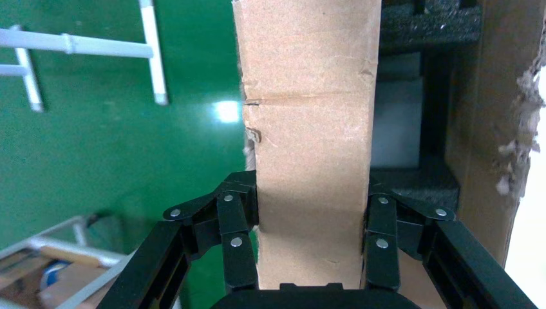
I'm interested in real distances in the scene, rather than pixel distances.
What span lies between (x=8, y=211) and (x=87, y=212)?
3.751 feet

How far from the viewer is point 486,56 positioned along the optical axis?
13.34 inches

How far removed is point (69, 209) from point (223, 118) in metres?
1.78

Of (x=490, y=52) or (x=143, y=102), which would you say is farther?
(x=143, y=102)

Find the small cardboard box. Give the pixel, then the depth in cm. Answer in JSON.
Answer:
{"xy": [310, 122], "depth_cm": 11.6}

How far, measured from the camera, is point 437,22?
14.28 inches

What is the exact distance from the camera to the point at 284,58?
0.11 metres

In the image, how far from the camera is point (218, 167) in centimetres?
162.0

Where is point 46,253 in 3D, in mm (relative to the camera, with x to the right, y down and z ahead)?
(-1313, 551, 1601)

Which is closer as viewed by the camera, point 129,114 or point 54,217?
point 129,114

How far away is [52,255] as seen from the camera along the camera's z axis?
62.15 inches

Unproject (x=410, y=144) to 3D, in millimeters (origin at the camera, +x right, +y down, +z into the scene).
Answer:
(258, -25, 526)

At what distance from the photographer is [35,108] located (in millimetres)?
2011

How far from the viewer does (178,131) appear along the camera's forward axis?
1630 mm

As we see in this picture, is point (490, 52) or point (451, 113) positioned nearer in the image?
point (490, 52)

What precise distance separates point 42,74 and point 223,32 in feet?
4.67

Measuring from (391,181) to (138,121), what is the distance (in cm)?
161.1

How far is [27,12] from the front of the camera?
1669 millimetres
